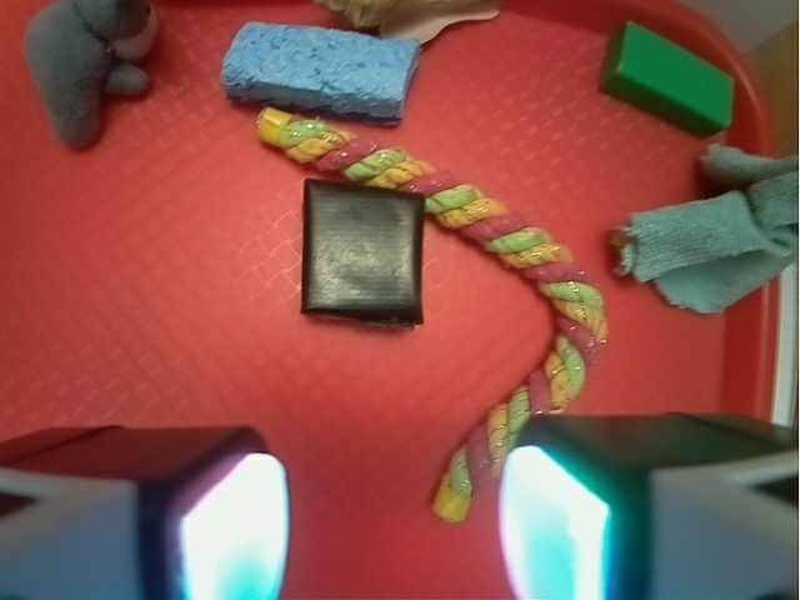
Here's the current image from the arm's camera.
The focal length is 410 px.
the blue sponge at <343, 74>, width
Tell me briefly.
3.0 cm, roughly.
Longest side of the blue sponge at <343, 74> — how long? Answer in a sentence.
I'd say 6.9 cm.
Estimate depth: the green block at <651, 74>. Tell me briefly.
About 17.3 cm from the camera.
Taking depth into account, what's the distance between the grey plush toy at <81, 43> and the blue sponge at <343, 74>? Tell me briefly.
Close to 9.2 cm.
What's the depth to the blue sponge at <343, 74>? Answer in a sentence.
I'd estimate 15.1 cm.
